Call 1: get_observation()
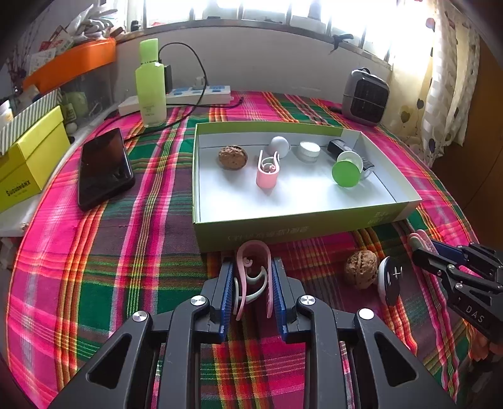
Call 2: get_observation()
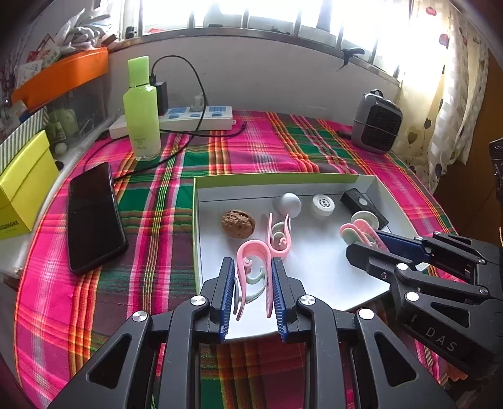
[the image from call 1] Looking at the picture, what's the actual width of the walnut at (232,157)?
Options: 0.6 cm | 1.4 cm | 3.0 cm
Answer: 3.0 cm
